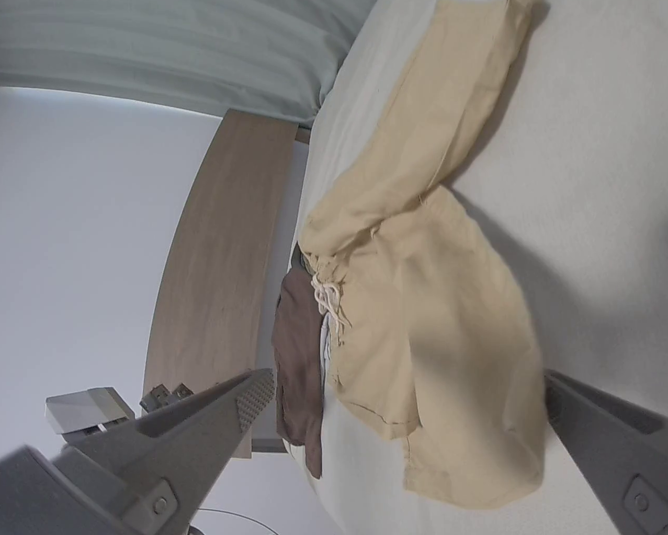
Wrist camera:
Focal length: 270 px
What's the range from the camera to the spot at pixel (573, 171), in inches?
3.8 inches.

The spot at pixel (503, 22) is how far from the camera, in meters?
0.108 meters.

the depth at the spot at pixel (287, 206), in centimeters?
119.9 centimeters.

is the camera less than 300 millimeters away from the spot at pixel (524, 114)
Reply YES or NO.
YES.

